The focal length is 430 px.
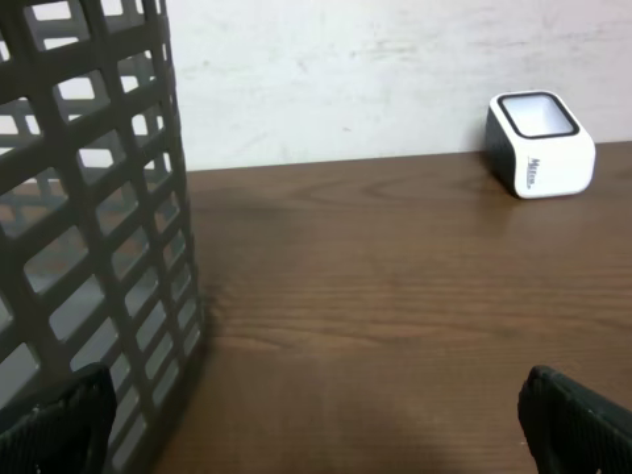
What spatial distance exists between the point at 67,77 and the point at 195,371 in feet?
0.75

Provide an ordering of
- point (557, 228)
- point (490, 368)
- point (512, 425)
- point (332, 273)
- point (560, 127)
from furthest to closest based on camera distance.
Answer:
point (560, 127), point (557, 228), point (332, 273), point (490, 368), point (512, 425)

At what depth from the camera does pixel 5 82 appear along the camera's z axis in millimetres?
119

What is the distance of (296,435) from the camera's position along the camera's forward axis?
0.866 ft

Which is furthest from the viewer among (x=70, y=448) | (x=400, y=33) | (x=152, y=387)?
(x=400, y=33)

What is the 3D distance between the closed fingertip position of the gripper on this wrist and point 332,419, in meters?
0.20

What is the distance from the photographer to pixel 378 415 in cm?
27.3

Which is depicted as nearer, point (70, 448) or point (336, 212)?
point (70, 448)

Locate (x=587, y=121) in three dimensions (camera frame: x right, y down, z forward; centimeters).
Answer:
(37.2, -15.8, 58.3)

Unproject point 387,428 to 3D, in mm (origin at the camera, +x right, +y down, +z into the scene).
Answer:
(44, 119, 264)

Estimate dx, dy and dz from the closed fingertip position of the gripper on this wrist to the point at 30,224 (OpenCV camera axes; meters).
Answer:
(-0.089, -0.038, 0.038)

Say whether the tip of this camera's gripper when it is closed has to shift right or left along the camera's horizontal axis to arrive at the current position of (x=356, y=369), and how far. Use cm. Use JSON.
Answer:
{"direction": "right", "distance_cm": 3.0}

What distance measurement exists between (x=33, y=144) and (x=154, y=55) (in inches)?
3.17

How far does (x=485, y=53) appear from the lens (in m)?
0.54

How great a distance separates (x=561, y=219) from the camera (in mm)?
447

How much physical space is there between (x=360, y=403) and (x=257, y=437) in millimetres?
69

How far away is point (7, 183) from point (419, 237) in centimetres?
37.0

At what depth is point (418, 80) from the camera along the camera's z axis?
21.87 inches

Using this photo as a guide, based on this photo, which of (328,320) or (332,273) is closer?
(328,320)

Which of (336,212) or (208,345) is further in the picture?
(336,212)

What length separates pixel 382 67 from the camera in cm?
54.7

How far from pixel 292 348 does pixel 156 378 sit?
0.395 feet

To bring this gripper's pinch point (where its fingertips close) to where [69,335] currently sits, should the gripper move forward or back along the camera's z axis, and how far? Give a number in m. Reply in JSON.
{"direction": "forward", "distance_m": 0.059}

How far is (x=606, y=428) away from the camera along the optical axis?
0.07 m

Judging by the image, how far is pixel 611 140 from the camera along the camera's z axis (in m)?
0.60

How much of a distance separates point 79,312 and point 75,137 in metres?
0.07

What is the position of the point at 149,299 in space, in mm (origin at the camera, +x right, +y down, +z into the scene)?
(-81, 30, 207)
